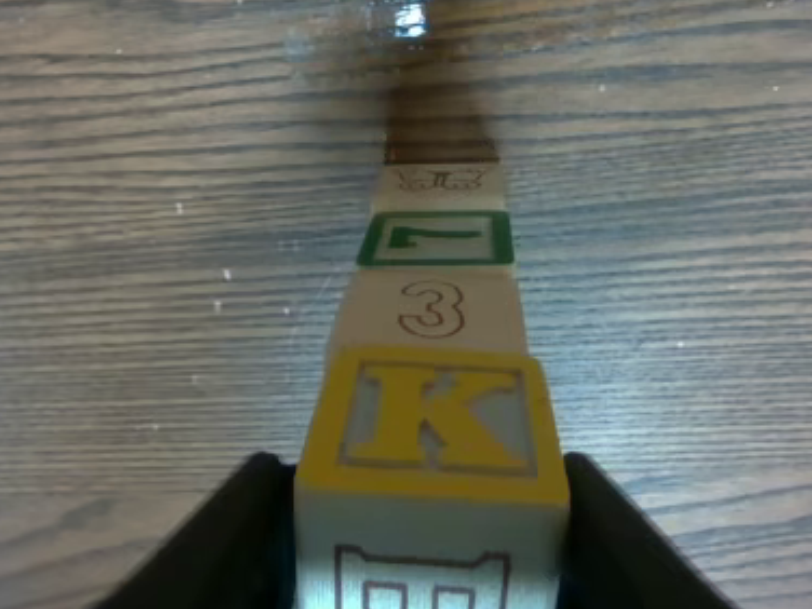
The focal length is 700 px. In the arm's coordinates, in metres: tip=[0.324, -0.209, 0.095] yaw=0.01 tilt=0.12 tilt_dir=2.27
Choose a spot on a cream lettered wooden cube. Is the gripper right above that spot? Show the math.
Cream lettered wooden cube: at (430, 482)
Going straight down, the gripper lands at: (395, 493)
Gap right in the image ~ 0.005 m
Gap up in the image ~ 0.014 m
Image right, in the arm's axes = (cos(yaw), sin(yaw)) = (cos(0.01), sin(0.01)) = (1.000, 0.010)
Image up, in the arm's axes = (-sin(yaw), cos(yaw)) = (-0.010, 1.000)
Move = gap right * image right + gap up * image up = 0.005 * (1.000, 0.010) + 0.014 * (-0.010, 1.000) = (0.005, 0.014) m
Target = tip + move = (0.324, -0.209) + (0.005, 0.014) = (0.329, -0.195) m
Distance to move = sqrt(0.005**2 + 0.014**2) = 0.015 m
Lined up (within 0.02 m)? 0.015 < 0.02, so yes
